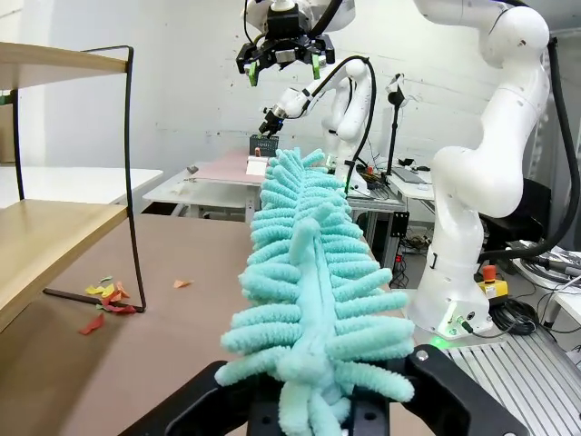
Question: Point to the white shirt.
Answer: Not visible

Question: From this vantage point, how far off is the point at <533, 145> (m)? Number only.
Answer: 2.75

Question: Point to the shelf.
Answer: <55, 242>

